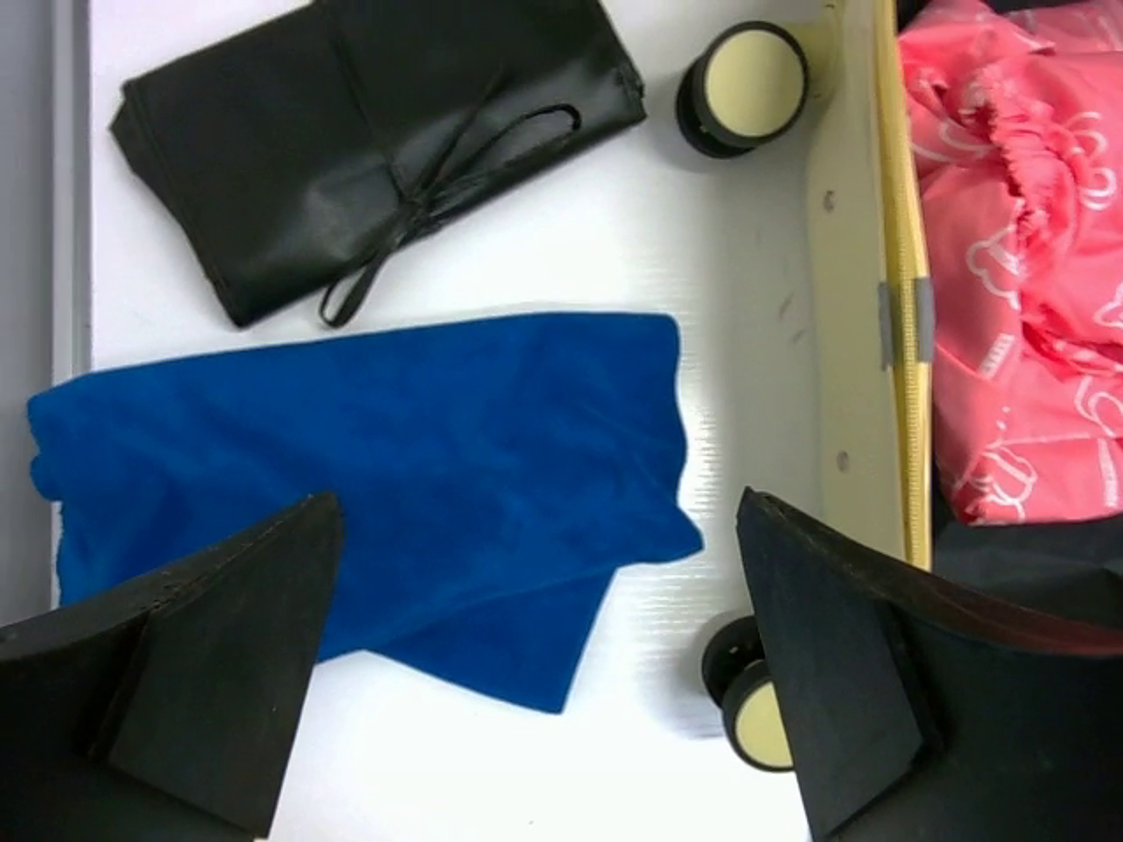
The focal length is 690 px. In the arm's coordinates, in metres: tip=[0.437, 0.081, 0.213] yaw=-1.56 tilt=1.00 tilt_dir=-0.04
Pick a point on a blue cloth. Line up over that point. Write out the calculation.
Blue cloth: pixel (353, 456)
Spot straight below the gripper: (523, 508)
Error right in the picture ≈ -0.080 m
Error up in the picture ≈ 0.025 m
Picture right, in the arm's axes = (cos(yaw), sin(yaw)) = (cos(-1.56), sin(-1.56)) = (0.011, -1.000)
Picture up, in the arm's axes = (-sin(yaw), cos(yaw)) = (1.000, 0.011)
Move = error right × picture right + error up × picture up = -0.080 × (0.011, -1.000) + 0.025 × (1.000, 0.011) = (0.024, 0.080) m
Target = tip + move = (0.437, 0.081) + (0.024, 0.080) = (0.461, 0.161) m
Distance to move = √(0.024² + 0.080²) = 0.084 m
Already lined up (within 0.02 m)? 0.084 ≥ 0.02, so no
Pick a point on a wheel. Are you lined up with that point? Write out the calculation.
Wheel: pixel (746, 79)
Spot straight below the gripper: (523, 508)
Error right in the picture ≈ 0.103 m
Error up in the picture ≈ 0.196 m
Picture right, in the arm's axes = (cos(yaw), sin(yaw)) = (cos(-1.56), sin(-1.56)) = (0.011, -1.000)
Picture up, in the arm's axes = (-sin(yaw), cos(yaw)) = (1.000, 0.011)
Move = error right × picture right + error up × picture up = 0.103 × (0.011, -1.000) + 0.196 × (1.000, 0.011) = (0.197, -0.101) m
Target = tip + move = (0.437, 0.081) + (0.197, -0.101) = (0.634, -0.020) m
Distance to move = √(0.197² + (-0.101)²) = 0.221 m
Lined up (within 0.02 m)? 0.221 ≥ 0.02, so no
